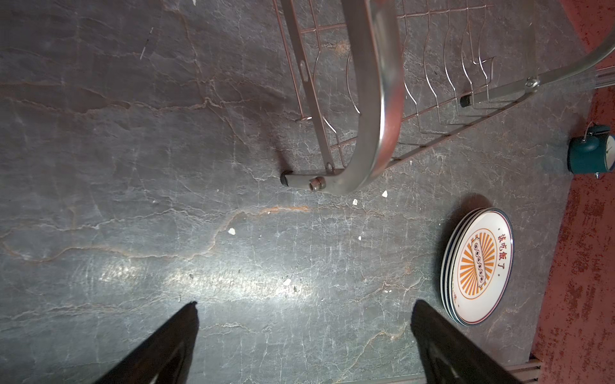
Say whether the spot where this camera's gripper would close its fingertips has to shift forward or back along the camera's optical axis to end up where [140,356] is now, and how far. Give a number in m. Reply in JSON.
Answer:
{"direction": "back", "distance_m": 0.028}

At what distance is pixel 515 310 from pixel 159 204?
0.698 meters

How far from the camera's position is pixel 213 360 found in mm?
205

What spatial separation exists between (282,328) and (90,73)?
0.865 feet

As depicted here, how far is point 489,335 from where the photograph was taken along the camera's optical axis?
17.14 inches

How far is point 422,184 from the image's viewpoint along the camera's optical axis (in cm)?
31.0

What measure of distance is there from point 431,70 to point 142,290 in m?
0.403

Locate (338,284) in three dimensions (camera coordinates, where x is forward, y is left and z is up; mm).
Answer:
(261, -40, -106)

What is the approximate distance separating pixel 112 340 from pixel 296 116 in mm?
236

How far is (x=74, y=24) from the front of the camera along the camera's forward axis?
14.7 centimetres

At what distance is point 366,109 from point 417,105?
10.23 inches

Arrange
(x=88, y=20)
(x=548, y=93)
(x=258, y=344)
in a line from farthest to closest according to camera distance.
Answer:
(x=548, y=93), (x=258, y=344), (x=88, y=20)

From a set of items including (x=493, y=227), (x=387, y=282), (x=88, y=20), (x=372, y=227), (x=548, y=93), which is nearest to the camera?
(x=88, y=20)

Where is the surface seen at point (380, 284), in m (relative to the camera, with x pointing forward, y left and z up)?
(0.290, -0.101, -0.118)

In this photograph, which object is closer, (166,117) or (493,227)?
(166,117)

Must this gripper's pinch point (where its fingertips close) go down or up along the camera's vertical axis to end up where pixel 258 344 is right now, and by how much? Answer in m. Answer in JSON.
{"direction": "down", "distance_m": 0.098}

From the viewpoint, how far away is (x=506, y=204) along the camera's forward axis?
0.418 m

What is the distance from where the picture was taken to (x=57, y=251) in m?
0.152

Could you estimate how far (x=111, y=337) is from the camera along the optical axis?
17.0cm

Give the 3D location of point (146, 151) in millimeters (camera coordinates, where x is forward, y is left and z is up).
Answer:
(169, 125, 29)

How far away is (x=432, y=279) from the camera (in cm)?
33.9

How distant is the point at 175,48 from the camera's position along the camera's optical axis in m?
0.171

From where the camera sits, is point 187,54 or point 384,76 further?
point 187,54

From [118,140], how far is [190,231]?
0.083 meters

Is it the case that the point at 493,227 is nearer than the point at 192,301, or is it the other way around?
the point at 192,301

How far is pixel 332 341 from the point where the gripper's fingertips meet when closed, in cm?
21.2

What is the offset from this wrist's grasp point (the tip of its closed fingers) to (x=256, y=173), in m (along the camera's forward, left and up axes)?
(0.113, 0.046, 0.066)
